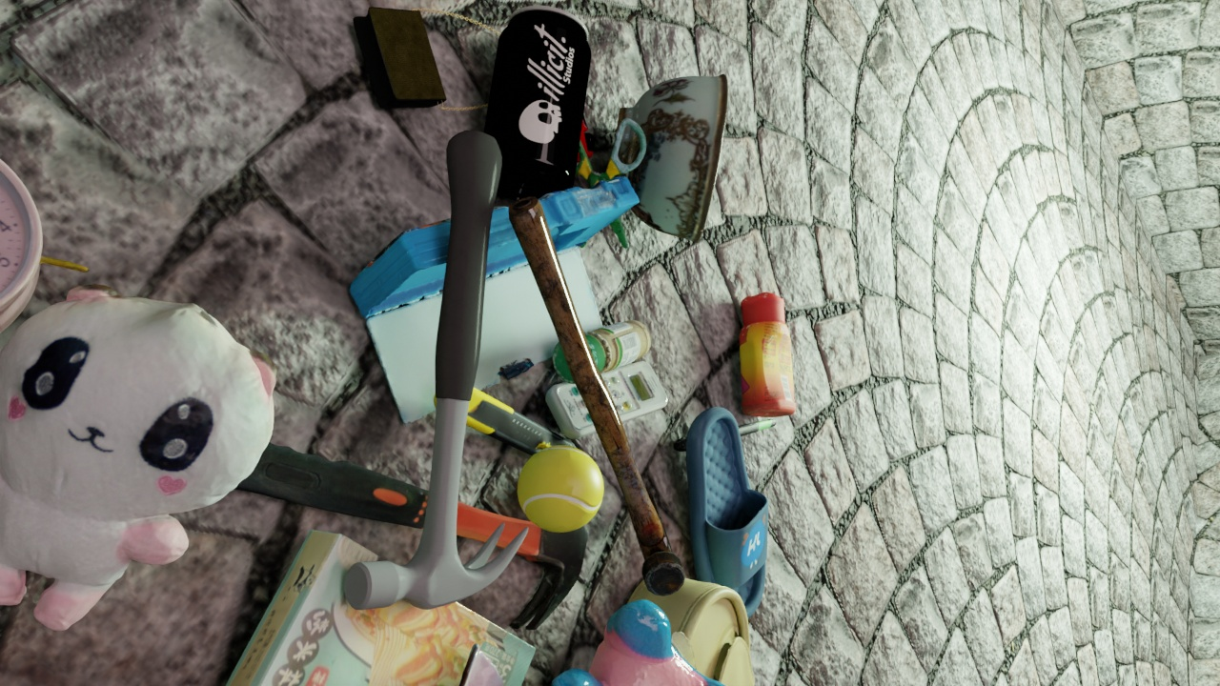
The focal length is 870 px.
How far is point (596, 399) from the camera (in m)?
0.67
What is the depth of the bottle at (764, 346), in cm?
96.0
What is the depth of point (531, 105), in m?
0.69
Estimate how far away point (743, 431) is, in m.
0.91
